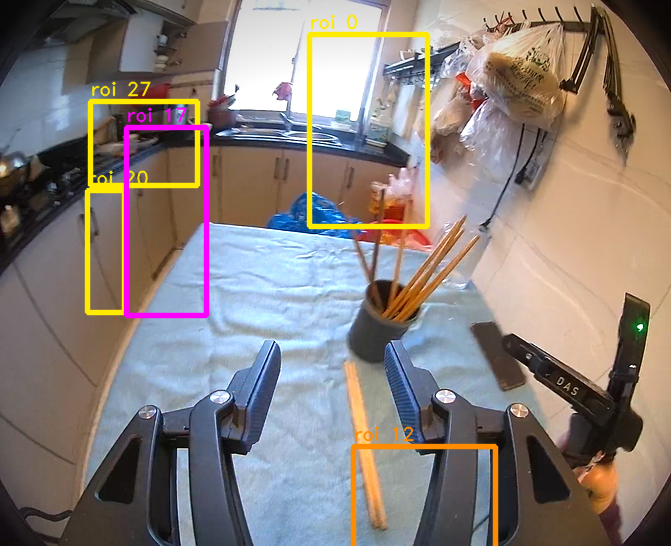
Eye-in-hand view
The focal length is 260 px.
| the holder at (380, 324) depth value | 319 millimetres. |
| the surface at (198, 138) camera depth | 1186 millimetres. |
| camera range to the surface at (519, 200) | 573 millimetres. |
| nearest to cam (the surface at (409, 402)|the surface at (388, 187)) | The surface at (409, 402). |
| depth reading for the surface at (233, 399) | 77 millimetres. |
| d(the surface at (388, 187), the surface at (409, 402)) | 1308 millimetres. |
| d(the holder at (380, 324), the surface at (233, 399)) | 259 millimetres. |
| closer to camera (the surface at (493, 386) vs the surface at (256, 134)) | The surface at (493, 386). |
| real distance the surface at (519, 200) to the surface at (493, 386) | 528 millimetres. |
